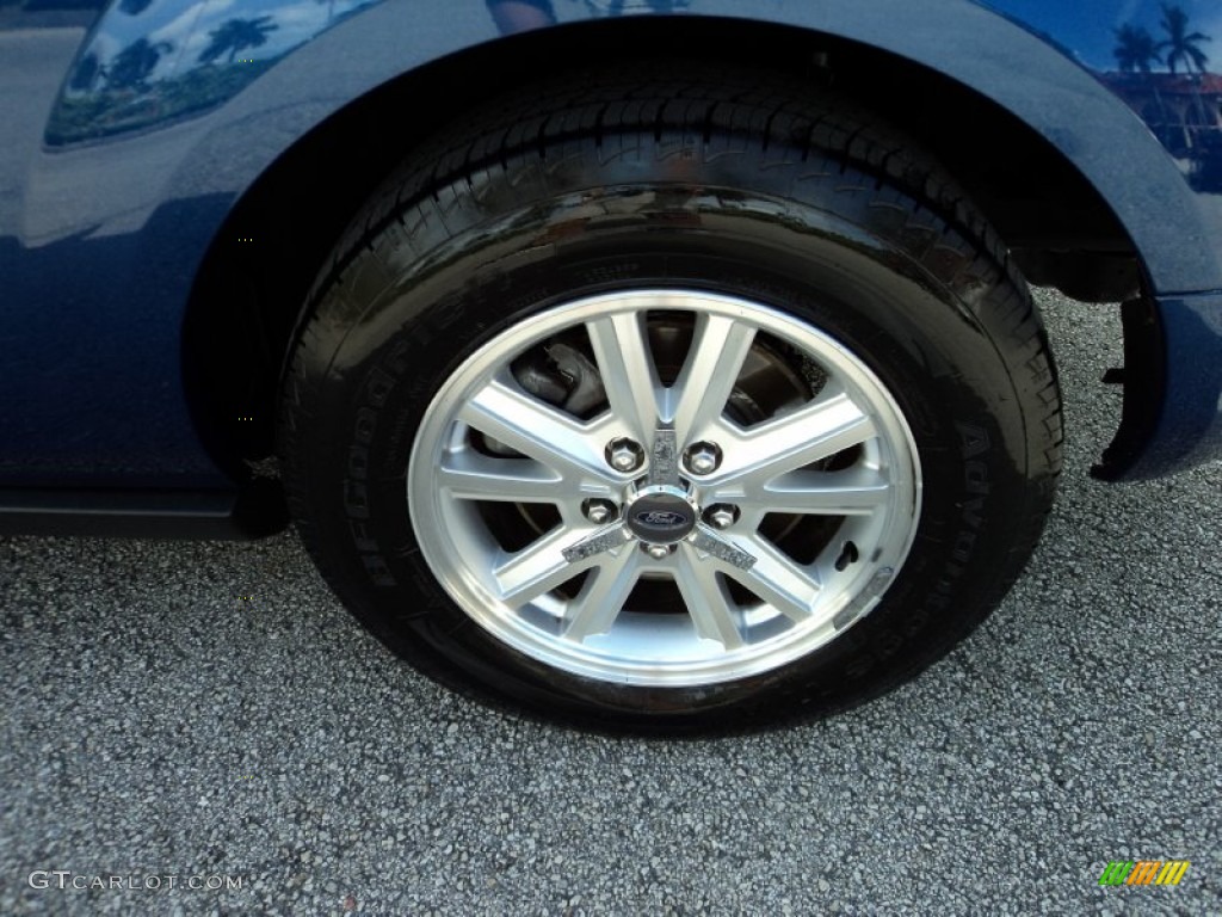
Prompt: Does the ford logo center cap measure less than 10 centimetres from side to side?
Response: Yes.

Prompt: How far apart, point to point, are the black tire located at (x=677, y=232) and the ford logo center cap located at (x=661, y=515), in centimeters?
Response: I'd say 27.5 centimetres.

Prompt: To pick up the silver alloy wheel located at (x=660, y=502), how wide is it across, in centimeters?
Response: About 47.0 centimetres.

